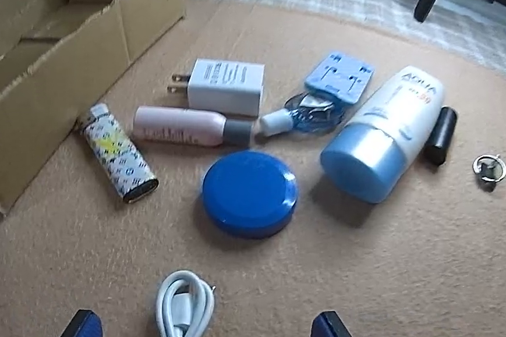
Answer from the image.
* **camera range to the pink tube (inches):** 8.1
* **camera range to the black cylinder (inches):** 7.7
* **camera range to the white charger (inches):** 8.4
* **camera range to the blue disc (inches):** 7.2
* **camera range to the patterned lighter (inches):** 8.1
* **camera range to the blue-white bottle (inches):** 6.9
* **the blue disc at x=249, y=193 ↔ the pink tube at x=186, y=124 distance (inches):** 2.3
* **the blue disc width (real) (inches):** 2.0
